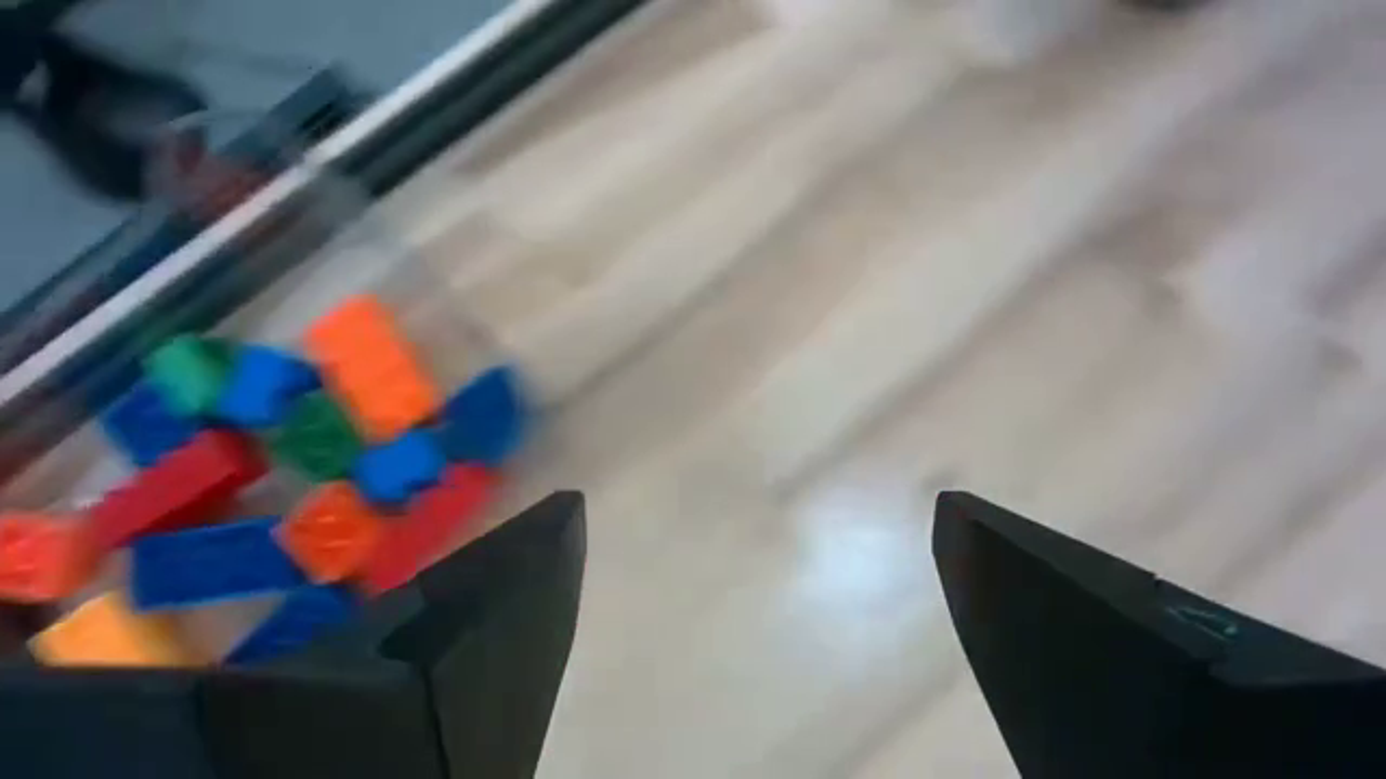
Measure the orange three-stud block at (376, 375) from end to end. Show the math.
Actual size ≈ 6.4 cm
Endpoints: (334, 310), (409, 427)
Apparent size = √((409 − 334)² + (427 − 310)²) = 139 px
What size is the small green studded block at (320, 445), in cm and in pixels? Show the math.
Actual size ≈ 3.8 cm
Endpoints: (288, 413), (347, 472)
Apparent size = √((347 − 288)² + (472 − 413)²) = 83 px
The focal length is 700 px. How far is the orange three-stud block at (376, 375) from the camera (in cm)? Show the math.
Distance from the camera = focal length × actual size / apparent size = 700 × 6.4 / 139 = 32.2 cm
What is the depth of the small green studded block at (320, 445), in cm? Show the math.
Distance from the camera = focal length × actual size / apparent size = 700 × 3.8 / 83 = 32.0 cm
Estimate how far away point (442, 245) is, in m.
0.34
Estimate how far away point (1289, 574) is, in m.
0.33
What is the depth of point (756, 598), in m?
0.33
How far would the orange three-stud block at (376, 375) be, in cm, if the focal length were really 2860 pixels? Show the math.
Distance from the camera = focal length × actual size / apparent size = 2860 × 6.4 / 139 = 131.7 cm
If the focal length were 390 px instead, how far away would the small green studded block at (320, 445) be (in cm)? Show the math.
Distance from the camera = focal length × actual size / apparent size = 390 × 3.8 / 83 = 17.9 cm
